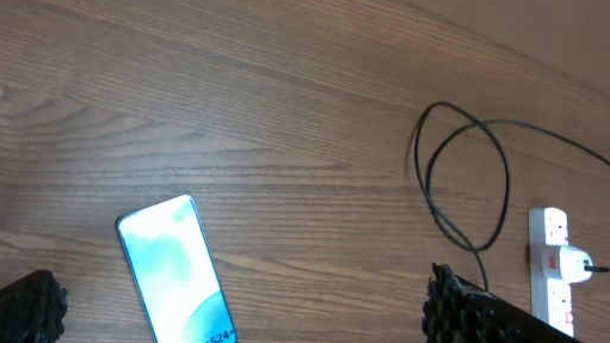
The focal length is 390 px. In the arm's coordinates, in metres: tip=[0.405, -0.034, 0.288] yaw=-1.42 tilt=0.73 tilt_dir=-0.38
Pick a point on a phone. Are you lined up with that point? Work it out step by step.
Phone: pixel (160, 231)
Where the gripper would land if it went straight down: (114, 234)
Error right in the picture ~ 0.041 m
Error up in the picture ~ 0.004 m
Picture right, in the arm's axes = (cos(yaw), sin(yaw)) = (cos(-1.42), sin(-1.42)) = (0.150, -0.989)
Picture up, in the arm's axes = (-sin(yaw), cos(yaw)) = (0.989, 0.150)
Move = error right * picture right + error up * picture up = 0.041 * (0.150, -0.989) + 0.004 * (0.989, 0.150) = (0.010, -0.040) m
Target = tip + move = (0.405, -0.034) + (0.010, -0.040) = (0.415, -0.074) m
Length of the move = sqrt(0.010**2 + (-0.040)**2) = 0.041 m
Lined up (within 0.02 m)? 0.041 >= 0.02, so no
